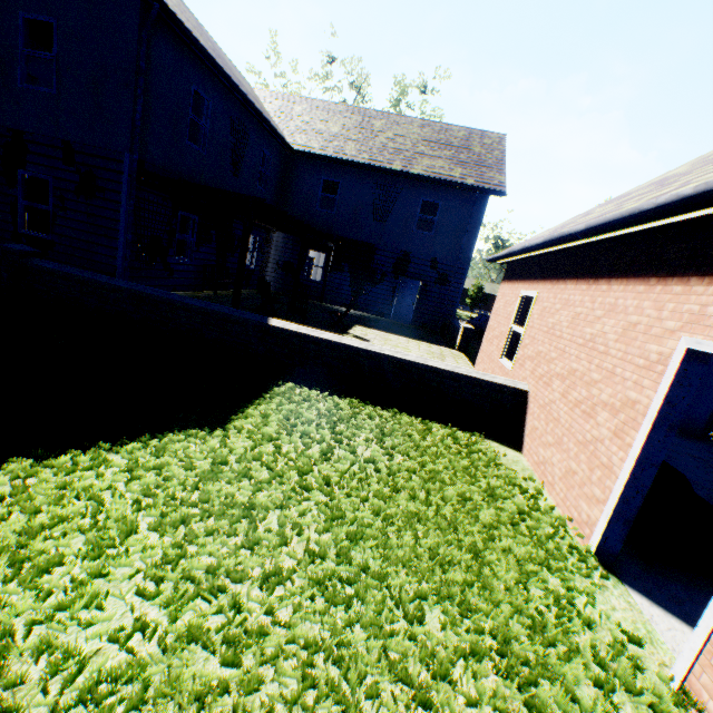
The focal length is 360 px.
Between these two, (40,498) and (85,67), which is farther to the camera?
(85,67)

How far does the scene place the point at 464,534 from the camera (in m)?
3.24

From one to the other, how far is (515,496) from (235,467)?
316 centimetres

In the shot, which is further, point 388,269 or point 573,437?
point 388,269

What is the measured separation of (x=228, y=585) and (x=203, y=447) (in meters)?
1.61

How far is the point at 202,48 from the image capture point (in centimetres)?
966

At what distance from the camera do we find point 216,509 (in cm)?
275

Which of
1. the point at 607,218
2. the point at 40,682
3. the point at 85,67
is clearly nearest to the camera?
the point at 40,682

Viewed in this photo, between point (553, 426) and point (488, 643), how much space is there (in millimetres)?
3253

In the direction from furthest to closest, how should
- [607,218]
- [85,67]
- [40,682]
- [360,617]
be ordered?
1. [85,67]
2. [607,218]
3. [360,617]
4. [40,682]

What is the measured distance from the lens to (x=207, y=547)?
7.93 feet

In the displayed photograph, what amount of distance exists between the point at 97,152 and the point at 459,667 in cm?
1198

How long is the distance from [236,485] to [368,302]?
1603 cm

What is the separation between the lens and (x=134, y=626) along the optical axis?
1881mm

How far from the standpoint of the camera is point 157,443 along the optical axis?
3488 millimetres

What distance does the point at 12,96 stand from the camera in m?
8.91

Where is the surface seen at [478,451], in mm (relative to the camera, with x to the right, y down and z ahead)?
(1704, 1331, 4980)

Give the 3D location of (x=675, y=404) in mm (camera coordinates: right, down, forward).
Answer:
(2756, 418, 3078)

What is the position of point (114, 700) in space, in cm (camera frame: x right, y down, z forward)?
(-107, 152, 158)

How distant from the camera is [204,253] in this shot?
12.9m

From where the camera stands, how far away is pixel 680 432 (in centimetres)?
949

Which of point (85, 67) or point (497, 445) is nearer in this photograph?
point (497, 445)

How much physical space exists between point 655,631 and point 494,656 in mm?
1737
